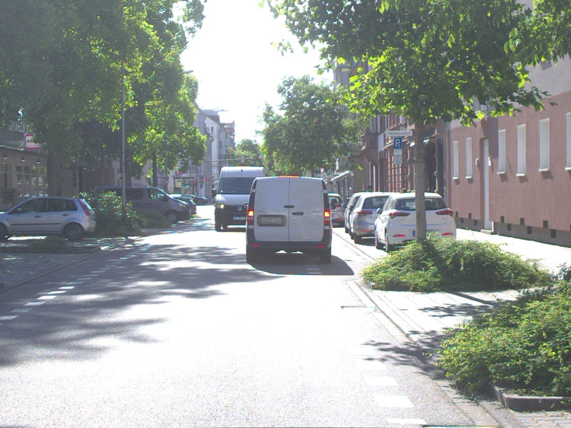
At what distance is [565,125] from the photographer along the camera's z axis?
99.4 ft

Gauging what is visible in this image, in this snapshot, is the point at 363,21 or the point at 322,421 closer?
the point at 322,421

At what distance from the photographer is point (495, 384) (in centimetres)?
941

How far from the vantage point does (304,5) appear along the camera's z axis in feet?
59.8

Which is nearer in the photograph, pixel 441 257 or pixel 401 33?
pixel 401 33

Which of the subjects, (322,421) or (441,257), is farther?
(441,257)

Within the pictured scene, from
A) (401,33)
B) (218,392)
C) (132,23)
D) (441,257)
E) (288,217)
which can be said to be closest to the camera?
(218,392)

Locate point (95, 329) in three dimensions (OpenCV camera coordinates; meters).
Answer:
(-2.21, 1.34, 14.21)

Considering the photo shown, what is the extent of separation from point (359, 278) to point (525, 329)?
12718 millimetres

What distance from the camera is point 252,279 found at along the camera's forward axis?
72.5 ft

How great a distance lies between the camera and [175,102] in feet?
227

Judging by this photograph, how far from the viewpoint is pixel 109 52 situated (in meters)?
40.0

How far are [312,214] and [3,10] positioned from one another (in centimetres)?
998

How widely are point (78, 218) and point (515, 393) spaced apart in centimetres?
3241

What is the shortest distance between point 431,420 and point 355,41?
10191 mm

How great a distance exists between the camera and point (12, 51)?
30.3m

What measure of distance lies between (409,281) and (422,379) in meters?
9.23

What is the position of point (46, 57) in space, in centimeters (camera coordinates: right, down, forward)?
(-673, -436, 3436)

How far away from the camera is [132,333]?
13699 millimetres

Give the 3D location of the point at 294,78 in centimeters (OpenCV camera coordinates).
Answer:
(53, -757, 6876)

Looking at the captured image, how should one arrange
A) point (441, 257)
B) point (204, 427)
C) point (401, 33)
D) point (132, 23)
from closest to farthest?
point (204, 427) < point (401, 33) < point (441, 257) < point (132, 23)

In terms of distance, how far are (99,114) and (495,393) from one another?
40.2 m

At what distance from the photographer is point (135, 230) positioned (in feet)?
144
